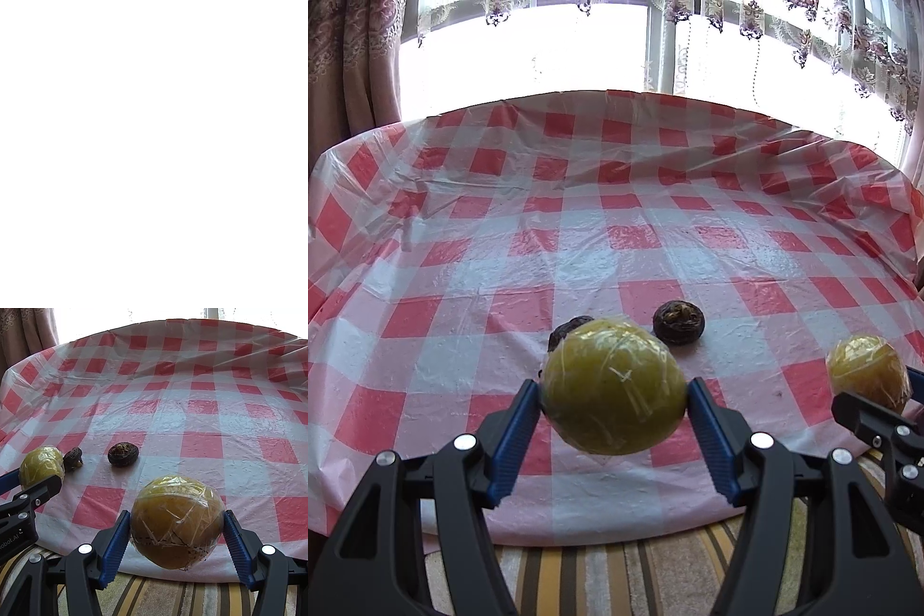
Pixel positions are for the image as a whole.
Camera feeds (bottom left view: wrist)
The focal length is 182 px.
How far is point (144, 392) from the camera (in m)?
0.390
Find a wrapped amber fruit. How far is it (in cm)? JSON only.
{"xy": [176, 521], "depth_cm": 9.3}
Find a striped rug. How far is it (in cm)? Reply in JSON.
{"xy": [170, 612], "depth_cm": 10.7}
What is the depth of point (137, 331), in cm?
45.9
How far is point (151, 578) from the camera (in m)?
0.140
